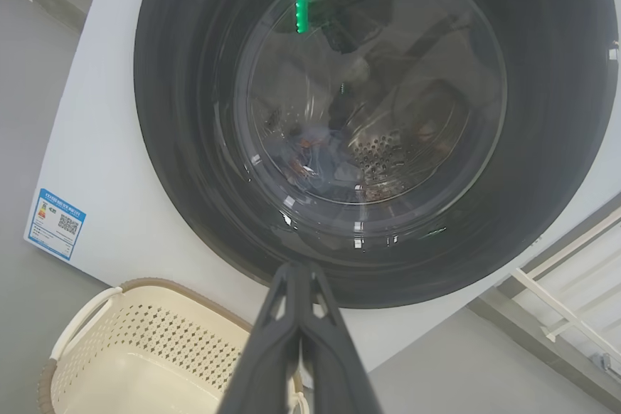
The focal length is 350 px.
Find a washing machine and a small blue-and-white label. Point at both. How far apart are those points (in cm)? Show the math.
Washing machine: pixel (374, 118), depth ~ 39.0 cm
Small blue-and-white label: pixel (57, 219), depth ~ 48.6 cm
Difference in the image plane ~ 45.1 cm
Depth difference = 48.6 - 39.0 = 9.6 cm
Straight-line distance = sqrt(difference in the image plane**2 + depth difference**2) = sqrt(45.1**2 + 9.6**2) = 46.1 cm
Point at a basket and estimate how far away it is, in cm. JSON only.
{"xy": [143, 358], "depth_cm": 50.4}
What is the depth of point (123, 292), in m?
0.428
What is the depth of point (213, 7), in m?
0.322
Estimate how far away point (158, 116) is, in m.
0.363
